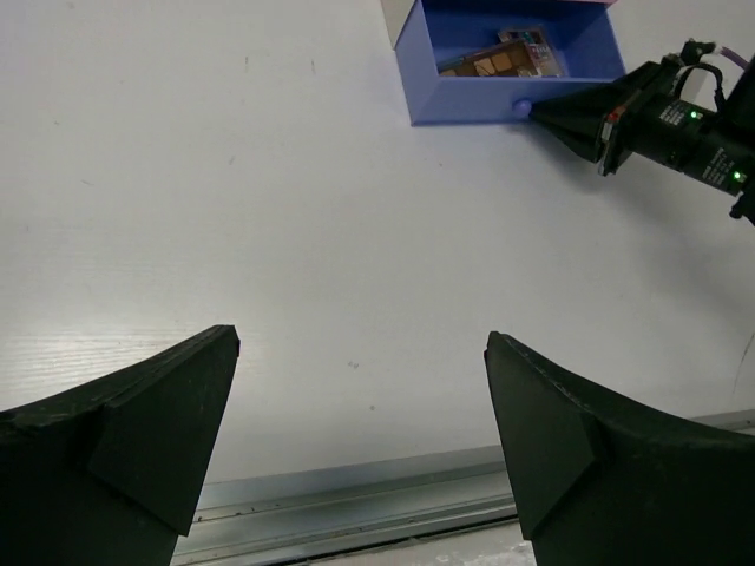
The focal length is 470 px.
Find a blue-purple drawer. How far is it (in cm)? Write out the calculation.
Position in the image: (444, 30)
Edges: (399, 62), (622, 62)
Apparent size = 622 − 399 = 223 px
Physical size ≈ 23.9 cm
Distance = focal length × physical size / apparent size = 470 × 23.9 / 223 = 50.4 cm
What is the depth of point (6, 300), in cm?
34.1
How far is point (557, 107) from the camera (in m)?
0.459
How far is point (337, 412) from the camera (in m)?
0.391
